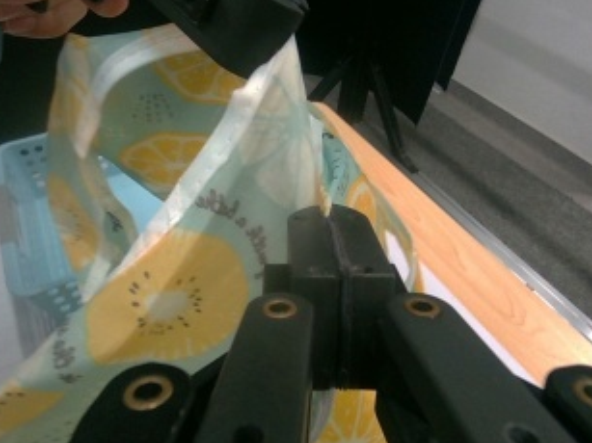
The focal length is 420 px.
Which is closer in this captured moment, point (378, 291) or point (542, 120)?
point (378, 291)

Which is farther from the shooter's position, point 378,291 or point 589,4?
point 589,4

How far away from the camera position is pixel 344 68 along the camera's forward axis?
5.087 feet

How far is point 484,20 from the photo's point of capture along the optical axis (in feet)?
5.377

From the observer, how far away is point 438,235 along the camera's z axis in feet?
1.747

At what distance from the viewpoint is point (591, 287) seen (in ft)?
4.127

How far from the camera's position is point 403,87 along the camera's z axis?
146.6 cm

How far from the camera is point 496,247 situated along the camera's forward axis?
4.331ft

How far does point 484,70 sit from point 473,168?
47.0 centimetres

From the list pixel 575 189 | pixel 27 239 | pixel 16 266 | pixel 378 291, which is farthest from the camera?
pixel 575 189

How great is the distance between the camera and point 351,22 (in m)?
1.487

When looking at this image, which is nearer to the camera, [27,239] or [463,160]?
[27,239]

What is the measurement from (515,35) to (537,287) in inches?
37.52

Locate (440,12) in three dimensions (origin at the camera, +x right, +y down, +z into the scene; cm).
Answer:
(42.0, -60.9, 121.7)

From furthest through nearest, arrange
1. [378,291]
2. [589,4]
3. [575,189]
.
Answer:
[575,189] > [589,4] > [378,291]

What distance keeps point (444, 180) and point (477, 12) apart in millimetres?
709

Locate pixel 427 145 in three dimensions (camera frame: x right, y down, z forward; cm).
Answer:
(51.1, -29.8, 164.4)

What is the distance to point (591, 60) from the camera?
1398mm

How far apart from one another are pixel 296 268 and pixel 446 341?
31 mm

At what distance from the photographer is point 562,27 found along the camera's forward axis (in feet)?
4.683

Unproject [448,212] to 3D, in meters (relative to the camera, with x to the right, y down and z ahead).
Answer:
(0.505, -0.029, 1.402)

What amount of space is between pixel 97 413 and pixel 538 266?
146.7 centimetres

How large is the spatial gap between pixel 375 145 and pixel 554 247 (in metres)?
0.708
